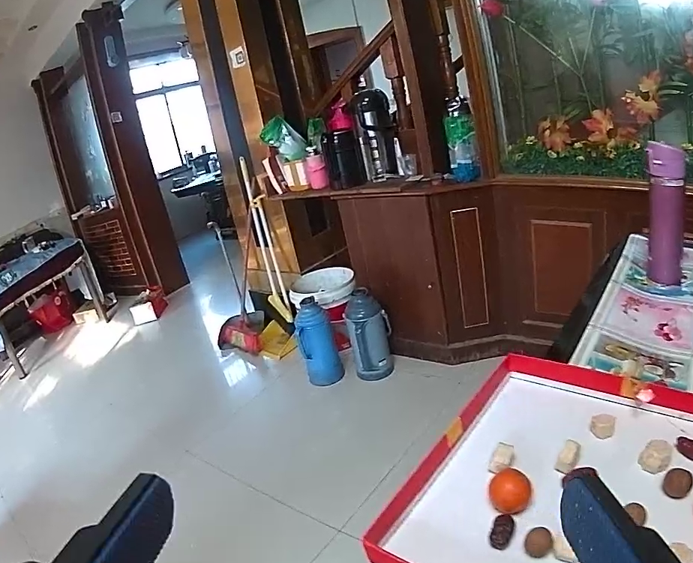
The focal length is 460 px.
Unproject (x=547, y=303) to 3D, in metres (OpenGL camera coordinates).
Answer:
(0.749, -0.066, -1.613)

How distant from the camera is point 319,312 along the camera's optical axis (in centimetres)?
179.4

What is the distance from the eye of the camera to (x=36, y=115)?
3.833 metres

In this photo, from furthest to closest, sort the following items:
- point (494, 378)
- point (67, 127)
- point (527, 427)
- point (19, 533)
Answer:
point (67, 127)
point (19, 533)
point (494, 378)
point (527, 427)

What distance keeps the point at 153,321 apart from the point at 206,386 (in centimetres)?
125.5

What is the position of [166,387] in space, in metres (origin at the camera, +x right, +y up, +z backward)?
(-0.911, -0.509, -2.157)

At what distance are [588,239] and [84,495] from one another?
2.110m

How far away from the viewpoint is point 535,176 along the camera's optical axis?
1.479m

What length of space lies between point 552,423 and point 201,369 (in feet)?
6.973

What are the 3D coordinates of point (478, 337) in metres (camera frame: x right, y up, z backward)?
(0.527, -0.218, -1.788)

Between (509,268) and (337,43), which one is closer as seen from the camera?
(509,268)

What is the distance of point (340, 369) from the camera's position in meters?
1.898

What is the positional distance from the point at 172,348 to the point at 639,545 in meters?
2.764

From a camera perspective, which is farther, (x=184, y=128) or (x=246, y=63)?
(x=184, y=128)

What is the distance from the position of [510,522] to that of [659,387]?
20.5cm

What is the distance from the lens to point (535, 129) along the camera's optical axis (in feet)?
4.842

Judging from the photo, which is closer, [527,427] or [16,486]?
[527,427]

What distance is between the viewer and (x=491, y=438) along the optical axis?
1.246 ft

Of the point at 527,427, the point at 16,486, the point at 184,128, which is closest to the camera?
the point at 527,427

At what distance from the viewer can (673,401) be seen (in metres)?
0.341

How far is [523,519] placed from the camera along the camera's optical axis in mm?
288

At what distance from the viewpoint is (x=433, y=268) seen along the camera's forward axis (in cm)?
168.1

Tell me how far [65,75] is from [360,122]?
3436 mm
